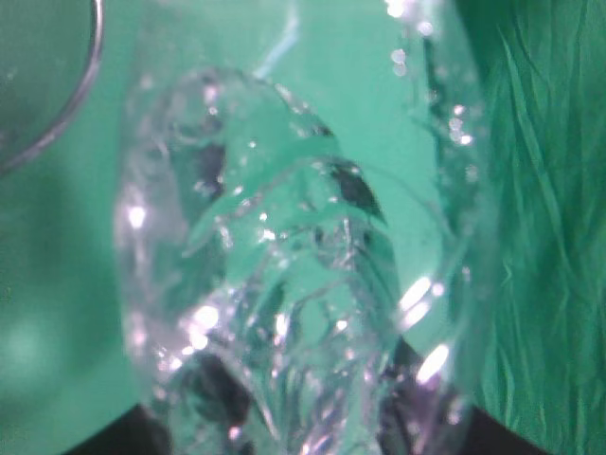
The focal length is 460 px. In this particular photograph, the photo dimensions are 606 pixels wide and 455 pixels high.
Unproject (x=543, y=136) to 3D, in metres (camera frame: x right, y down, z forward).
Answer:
(0.189, -0.059, 0.371)

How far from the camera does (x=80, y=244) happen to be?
0.551 ft

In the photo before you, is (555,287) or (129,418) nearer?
(129,418)

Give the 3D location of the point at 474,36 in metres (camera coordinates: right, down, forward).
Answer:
(0.144, -0.148, 0.398)

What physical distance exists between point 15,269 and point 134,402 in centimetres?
6.7

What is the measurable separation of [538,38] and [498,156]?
9.6 centimetres

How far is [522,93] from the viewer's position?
379mm

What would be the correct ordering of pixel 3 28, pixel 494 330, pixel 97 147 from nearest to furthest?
pixel 3 28 < pixel 97 147 < pixel 494 330

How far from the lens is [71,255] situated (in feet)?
0.542

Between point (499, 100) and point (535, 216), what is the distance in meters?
0.100

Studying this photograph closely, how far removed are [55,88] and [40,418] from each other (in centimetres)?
11.2

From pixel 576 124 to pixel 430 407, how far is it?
35.0 centimetres

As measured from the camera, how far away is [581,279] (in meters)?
0.361

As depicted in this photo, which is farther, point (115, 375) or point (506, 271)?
point (506, 271)

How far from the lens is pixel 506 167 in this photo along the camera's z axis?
1.277ft

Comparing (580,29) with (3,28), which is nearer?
(3,28)

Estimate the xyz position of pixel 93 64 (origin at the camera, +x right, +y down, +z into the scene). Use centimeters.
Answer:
(-8.0, -5.5, 17.6)

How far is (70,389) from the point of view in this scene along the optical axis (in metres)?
0.161

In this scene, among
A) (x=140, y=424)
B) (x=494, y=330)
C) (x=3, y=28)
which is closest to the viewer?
(x=140, y=424)

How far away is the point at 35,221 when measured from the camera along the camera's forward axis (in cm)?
15.7

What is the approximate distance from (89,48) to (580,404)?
40.8 centimetres

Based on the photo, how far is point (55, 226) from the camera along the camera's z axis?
0.161 meters

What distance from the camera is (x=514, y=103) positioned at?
382 mm
